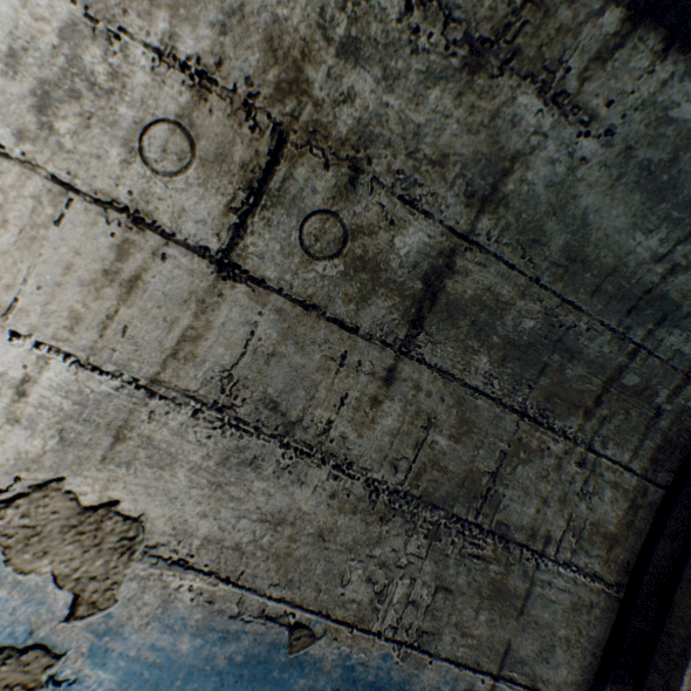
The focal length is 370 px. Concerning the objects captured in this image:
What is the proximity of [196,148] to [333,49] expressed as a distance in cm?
35

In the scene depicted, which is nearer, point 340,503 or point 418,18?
point 418,18

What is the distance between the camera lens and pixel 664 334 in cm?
102

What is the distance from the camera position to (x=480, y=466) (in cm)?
102

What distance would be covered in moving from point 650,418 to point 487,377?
533 mm

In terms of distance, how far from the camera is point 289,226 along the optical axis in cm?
88

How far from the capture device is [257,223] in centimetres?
87

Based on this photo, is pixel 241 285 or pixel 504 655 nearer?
pixel 241 285

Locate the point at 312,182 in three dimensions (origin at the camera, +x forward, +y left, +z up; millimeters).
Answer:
(867, 77, 377)

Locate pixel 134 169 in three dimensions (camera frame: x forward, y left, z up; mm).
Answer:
(822, 464, 387)

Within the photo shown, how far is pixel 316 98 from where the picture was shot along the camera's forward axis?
815 mm

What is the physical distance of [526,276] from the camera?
0.96 metres

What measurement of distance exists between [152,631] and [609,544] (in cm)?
125

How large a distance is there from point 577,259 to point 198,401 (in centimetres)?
100

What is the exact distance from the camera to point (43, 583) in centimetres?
79

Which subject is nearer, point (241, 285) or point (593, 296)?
point (241, 285)

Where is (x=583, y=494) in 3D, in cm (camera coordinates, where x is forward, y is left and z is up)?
(109, -69, -43)

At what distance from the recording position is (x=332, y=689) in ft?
3.02

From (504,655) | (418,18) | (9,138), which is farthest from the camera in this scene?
(504,655)

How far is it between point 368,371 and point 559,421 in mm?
574

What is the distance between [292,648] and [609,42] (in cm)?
145

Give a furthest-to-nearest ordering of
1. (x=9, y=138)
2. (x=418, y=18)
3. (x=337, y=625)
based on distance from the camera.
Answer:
(x=337, y=625), (x=9, y=138), (x=418, y=18)

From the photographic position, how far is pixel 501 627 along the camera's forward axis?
40.5 inches
